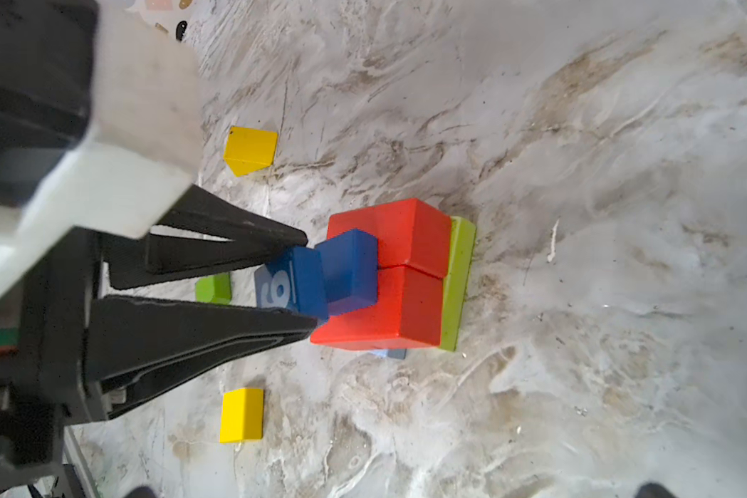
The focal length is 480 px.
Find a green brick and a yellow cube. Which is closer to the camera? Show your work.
Green brick: at (462, 230), depth ~ 23.4 cm
Yellow cube: at (244, 402), depth ~ 31.3 cm
Comparison: 23.4 < 31.3
Answer: green brick
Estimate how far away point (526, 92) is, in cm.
24.5
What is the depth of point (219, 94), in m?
0.523
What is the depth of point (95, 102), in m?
0.076
